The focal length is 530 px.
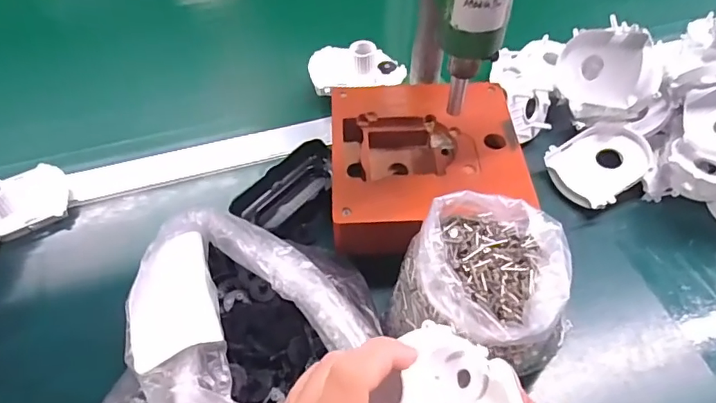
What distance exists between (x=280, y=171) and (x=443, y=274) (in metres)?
0.223

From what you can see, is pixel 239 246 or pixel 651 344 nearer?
pixel 239 246

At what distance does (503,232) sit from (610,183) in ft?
0.515

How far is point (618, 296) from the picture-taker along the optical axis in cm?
42.1

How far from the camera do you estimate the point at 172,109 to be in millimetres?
2092

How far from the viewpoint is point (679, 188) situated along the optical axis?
1.518 feet

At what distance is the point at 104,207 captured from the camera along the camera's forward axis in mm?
476

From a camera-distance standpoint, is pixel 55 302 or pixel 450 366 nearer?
pixel 450 366

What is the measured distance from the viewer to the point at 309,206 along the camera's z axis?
442 mm

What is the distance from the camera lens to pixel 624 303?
16.35 inches

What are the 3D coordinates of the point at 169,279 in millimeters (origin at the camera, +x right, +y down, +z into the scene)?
(-121, 50, 339)

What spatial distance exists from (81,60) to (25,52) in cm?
17.1

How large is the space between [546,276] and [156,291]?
0.796ft

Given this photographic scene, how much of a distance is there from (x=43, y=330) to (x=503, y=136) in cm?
39.6

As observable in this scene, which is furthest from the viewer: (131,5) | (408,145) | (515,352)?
(131,5)

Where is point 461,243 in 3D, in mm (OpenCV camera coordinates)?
(69, 28, 354)

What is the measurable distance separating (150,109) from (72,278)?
5.875ft

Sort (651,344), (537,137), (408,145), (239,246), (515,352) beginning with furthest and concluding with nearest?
(537,137) → (408,145) → (651,344) → (239,246) → (515,352)

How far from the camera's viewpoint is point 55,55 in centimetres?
180.5

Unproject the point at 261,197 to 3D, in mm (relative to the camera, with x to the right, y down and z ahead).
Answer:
(-86, -3, 471)

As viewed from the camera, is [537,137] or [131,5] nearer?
[537,137]

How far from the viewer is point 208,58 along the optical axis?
1.928 metres

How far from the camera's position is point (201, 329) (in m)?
0.328
